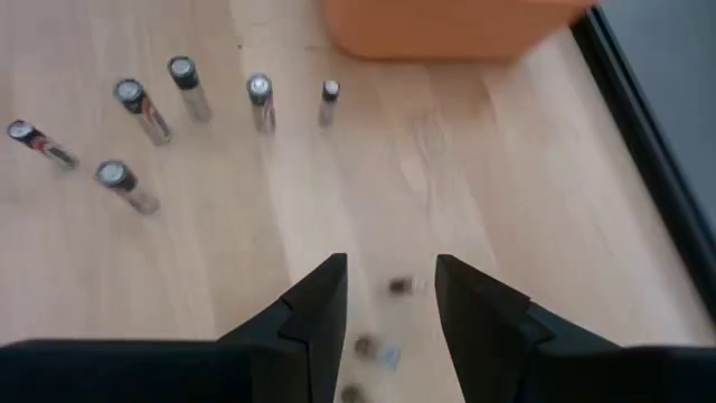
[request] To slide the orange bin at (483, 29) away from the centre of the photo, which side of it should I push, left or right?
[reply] left
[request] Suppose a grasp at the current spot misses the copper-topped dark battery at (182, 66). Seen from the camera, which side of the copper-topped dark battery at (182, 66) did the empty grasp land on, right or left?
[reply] right
